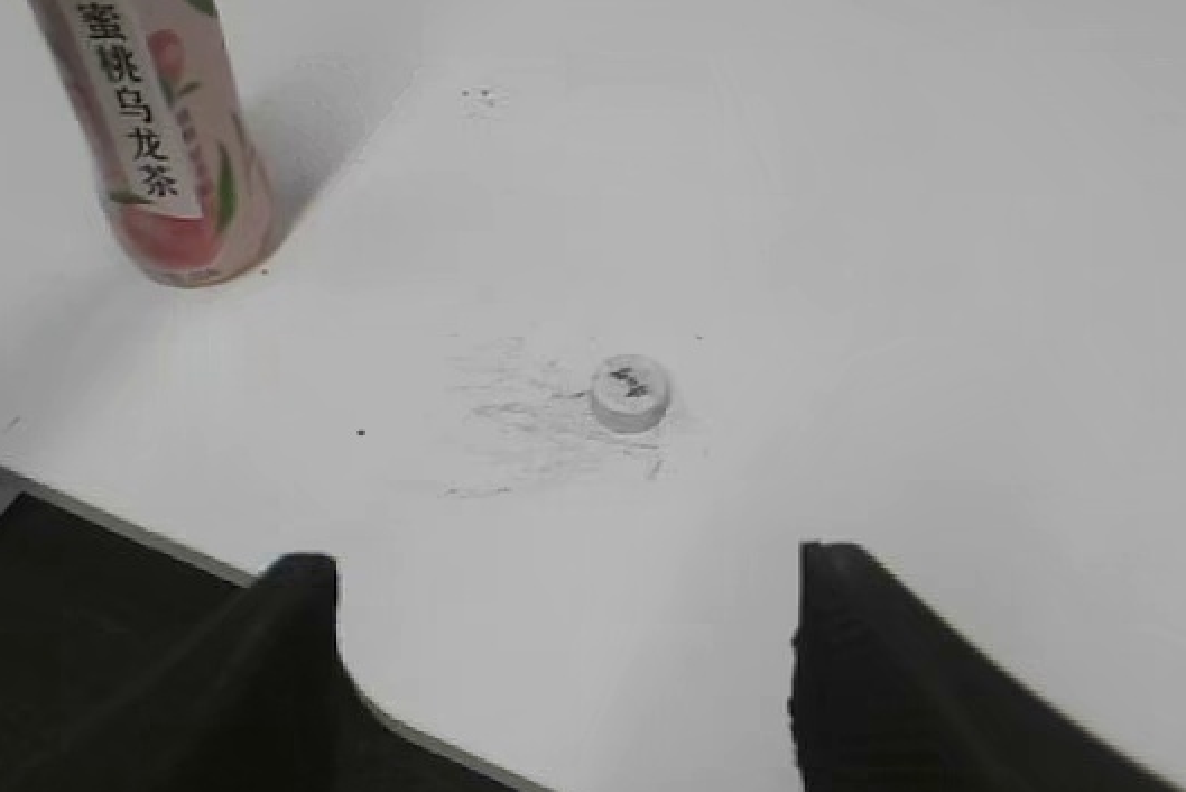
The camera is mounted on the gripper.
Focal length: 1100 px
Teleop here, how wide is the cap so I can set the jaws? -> Approx. 30 mm
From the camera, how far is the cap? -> Approx. 411 mm
